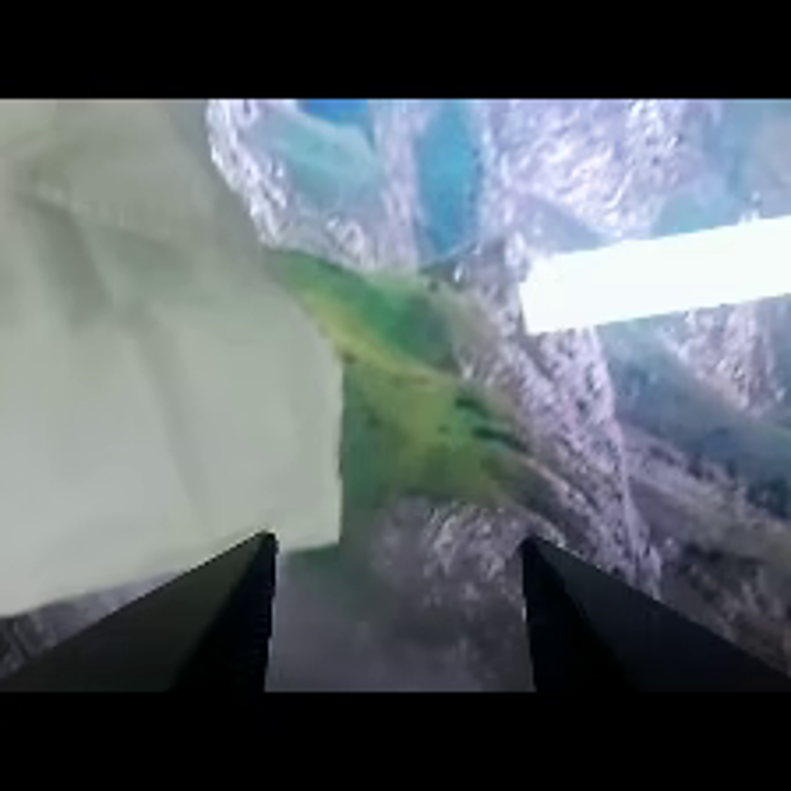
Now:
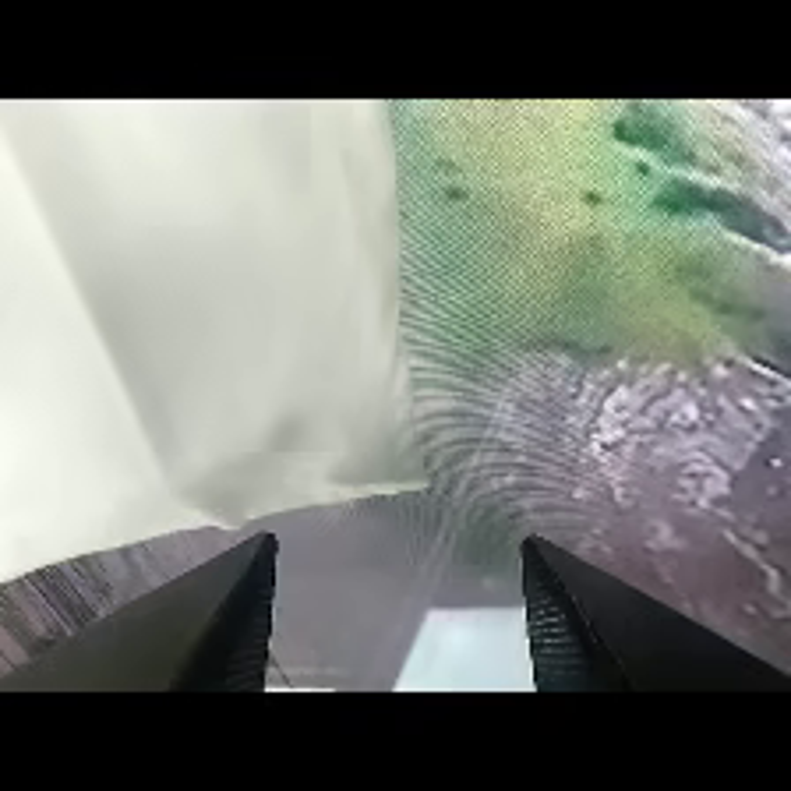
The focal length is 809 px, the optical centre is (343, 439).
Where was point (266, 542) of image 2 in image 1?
on the gripper
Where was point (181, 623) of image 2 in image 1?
on the gripper
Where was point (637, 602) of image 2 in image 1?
on the gripper
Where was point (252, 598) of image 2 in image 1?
on the gripper
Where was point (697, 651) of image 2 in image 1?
on the gripper
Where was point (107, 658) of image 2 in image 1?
on the gripper
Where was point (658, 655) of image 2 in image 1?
on the gripper
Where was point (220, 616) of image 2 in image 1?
on the gripper
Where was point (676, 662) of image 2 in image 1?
on the gripper
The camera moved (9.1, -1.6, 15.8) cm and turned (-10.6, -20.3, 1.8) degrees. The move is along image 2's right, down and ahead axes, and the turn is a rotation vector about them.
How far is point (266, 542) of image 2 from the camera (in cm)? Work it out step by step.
Match in image 1: it moves with the camera, so can't triangulate
Depth by eye ≈ 15.9 cm
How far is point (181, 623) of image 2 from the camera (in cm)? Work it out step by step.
Match in image 1: it moves with the camera, so can't triangulate
Depth by eye ≈ 11.9 cm
